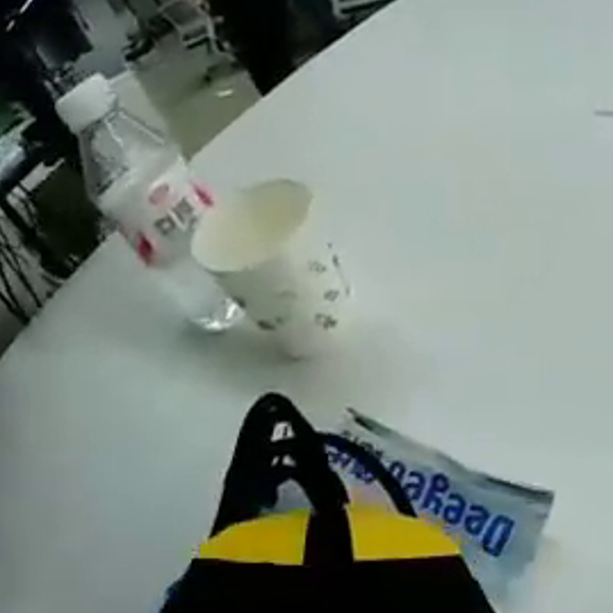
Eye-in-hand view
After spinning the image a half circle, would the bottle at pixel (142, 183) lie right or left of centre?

right

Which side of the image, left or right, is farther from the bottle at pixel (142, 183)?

right

